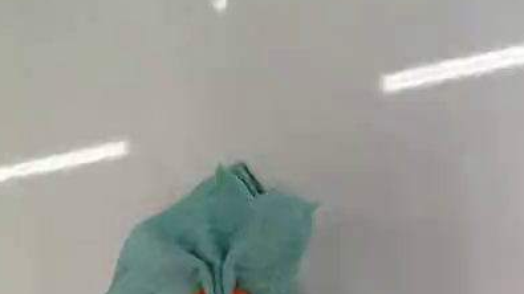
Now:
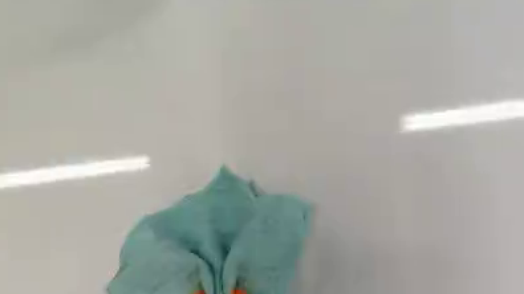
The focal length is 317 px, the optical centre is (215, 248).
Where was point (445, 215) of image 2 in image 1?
[374, 114]
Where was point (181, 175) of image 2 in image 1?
[94, 106]
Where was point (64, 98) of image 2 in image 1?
out of view
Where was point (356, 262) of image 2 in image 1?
[283, 178]
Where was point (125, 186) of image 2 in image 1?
[37, 126]
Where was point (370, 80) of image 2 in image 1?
out of view
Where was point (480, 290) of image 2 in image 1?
[416, 192]
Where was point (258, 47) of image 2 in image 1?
out of view
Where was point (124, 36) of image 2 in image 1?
out of view
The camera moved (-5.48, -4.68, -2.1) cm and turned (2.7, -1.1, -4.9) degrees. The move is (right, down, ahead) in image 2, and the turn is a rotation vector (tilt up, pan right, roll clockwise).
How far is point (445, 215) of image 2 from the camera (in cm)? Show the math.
Match in image 1: (374, 114)
Lens distortion: small
With the camera's turn undone = (374, 114) rotated by (-2.7, 1.1, 4.9) degrees = (389, 144)
Shift in y = 144 - 215 = -71 px
Pixels from centre = 144 - 248 = -104 px
Depth = (focal length × move down - pixels from centre × move ahead) / shift = (317 × (-4.68) - (-104) × (-2.1)) / (-71) = (-1483.56 - 218.4) / (-71) = -1701.96 / (-71) = 24.0 cm
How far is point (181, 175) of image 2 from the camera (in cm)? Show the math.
Match in image 1: (94, 106)
Lens distortion: small
With the camera's turn undone = (94, 106) rotated by (-2.7, 1.1, 4.9) degrees = (115, 115)
Shift in x = 115 - 181 = -66 px
Pixels from centre = 115 - 215 = -100 px
Depth = (focal length × move right - pixels from centre × move ahead) / shift = (317 × (-5.48) - (-100) × (-2.1)) / (-66) = (-1737.16 - 210) / (-66) = -1947.16 / (-66) = 29.5 cm
